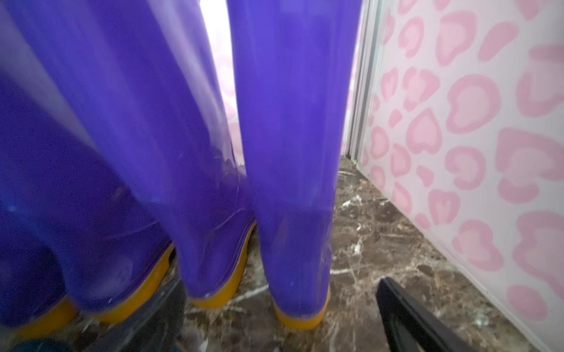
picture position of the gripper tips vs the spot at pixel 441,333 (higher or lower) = higher
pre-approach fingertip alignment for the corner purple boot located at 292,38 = right 0 cm, then up 10 cm
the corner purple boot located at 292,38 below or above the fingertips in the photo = above
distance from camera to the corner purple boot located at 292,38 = 6 cm
